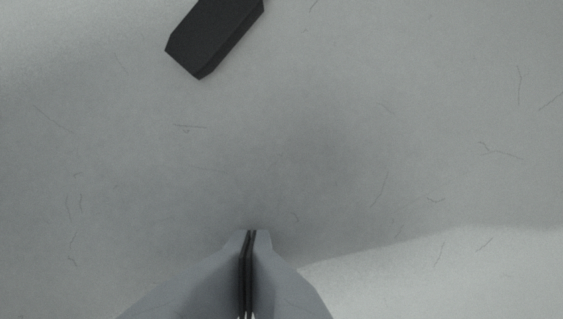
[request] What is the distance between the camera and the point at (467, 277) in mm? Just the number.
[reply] 114
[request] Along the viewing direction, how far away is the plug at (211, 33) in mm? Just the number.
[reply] 98
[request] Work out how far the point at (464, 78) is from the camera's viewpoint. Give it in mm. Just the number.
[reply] 108
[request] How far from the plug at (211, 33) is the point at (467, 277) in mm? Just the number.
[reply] 140
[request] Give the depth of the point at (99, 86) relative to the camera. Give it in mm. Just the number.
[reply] 110
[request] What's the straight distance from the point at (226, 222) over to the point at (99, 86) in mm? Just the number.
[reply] 75
